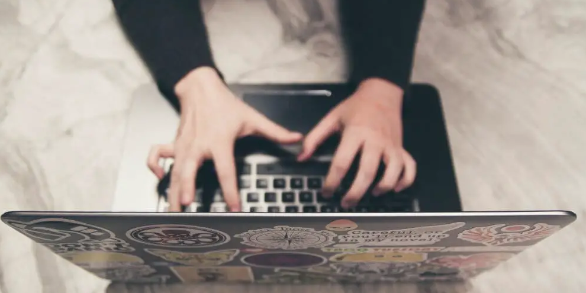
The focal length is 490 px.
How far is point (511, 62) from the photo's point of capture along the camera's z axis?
0.59 meters

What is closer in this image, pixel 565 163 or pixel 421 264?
pixel 421 264

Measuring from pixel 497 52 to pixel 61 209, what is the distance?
1.72 feet

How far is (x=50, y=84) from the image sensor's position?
1.88ft

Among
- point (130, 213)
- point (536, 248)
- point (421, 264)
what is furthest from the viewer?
point (536, 248)

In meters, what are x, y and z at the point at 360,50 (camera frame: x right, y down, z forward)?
(0.08, -0.11, 0.57)

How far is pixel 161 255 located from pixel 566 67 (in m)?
0.51

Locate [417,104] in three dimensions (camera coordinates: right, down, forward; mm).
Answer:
(137, -47, 547)

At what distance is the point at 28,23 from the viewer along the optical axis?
23.9 inches

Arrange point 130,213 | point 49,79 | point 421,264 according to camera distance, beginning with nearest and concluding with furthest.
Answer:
point 130,213
point 421,264
point 49,79

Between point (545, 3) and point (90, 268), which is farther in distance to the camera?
point (545, 3)

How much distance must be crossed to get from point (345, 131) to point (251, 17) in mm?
213

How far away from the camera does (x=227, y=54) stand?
0.59 metres

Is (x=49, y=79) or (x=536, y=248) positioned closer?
(x=536, y=248)

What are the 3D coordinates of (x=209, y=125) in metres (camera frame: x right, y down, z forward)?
(-0.09, -0.02, 0.50)

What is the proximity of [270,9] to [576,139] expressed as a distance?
1.27 feet

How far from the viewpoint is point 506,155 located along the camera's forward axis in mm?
535

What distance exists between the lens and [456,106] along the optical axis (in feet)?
1.84

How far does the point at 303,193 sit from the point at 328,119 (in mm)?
86

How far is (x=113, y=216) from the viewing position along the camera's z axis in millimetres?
276

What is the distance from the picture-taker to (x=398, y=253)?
362mm

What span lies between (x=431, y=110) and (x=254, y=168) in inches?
8.2

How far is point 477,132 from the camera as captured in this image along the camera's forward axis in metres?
0.55
